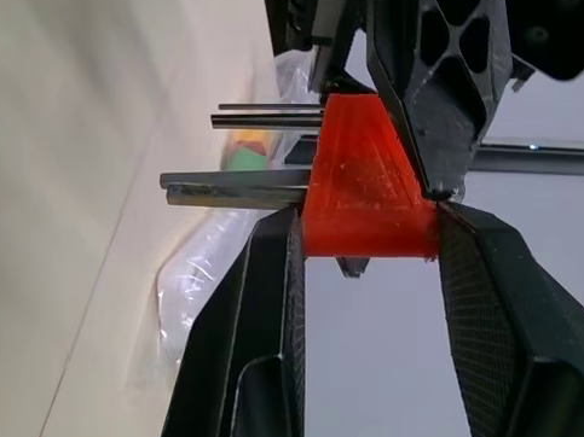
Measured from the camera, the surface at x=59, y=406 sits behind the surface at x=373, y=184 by 0.161 metres.
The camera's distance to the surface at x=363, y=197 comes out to 0.097 metres.
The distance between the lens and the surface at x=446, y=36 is 0.085 metres.
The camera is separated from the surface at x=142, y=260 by 0.346 metres.
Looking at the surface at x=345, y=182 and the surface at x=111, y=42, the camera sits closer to the surface at x=345, y=182.
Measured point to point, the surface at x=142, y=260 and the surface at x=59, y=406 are 0.113 metres apart.
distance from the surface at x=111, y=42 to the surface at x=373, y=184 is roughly 0.238 metres
